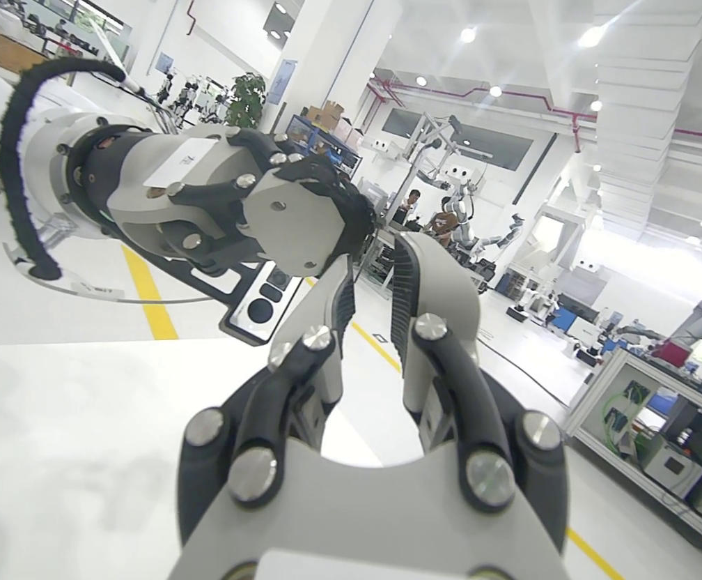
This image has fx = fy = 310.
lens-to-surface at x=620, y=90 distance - 12.4ft
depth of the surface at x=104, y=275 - 5.6ft
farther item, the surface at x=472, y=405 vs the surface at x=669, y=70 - The surface at x=669, y=70
